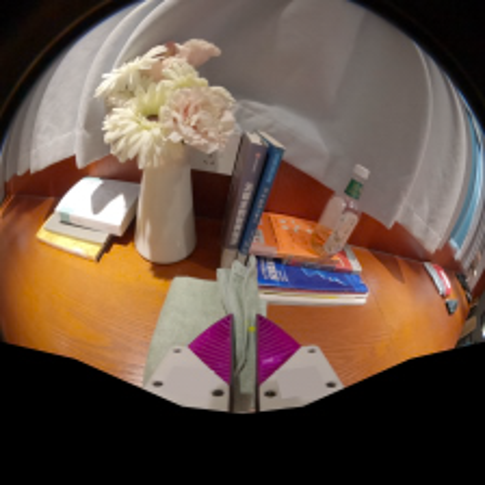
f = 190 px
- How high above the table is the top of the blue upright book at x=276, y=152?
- ~24.0 cm
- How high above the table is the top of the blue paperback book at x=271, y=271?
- ~2.6 cm
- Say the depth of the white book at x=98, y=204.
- ~31.5 cm
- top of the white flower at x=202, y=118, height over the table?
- ~29.2 cm
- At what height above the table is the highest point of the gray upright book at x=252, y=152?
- ~23.6 cm
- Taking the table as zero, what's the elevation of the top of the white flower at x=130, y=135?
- ~26.6 cm
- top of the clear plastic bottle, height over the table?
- ~24.1 cm
